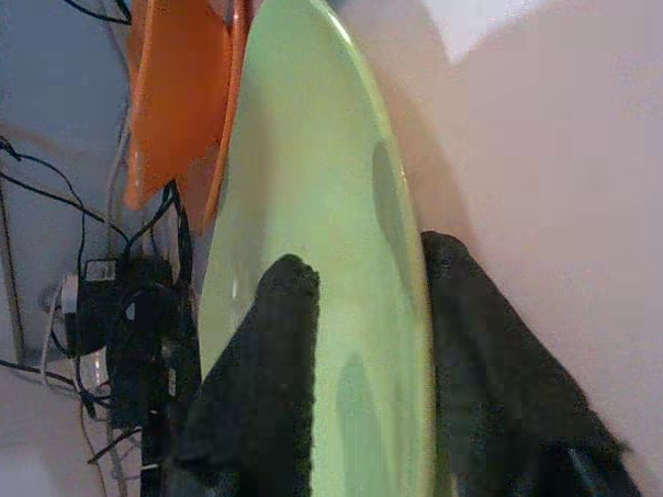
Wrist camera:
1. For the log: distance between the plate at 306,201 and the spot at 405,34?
7.2 cm
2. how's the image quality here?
A bit soft and grainy
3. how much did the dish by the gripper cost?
Can't tell its price from a photo.
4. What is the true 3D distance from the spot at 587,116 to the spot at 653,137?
1.2 cm
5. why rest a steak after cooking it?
Resting helps the meat hold on to its juices when you cut it.
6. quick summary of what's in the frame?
Two dark gripper fingers are on either side of the rim of a green dish, with orange dishware and a tangle of cables off to the left.
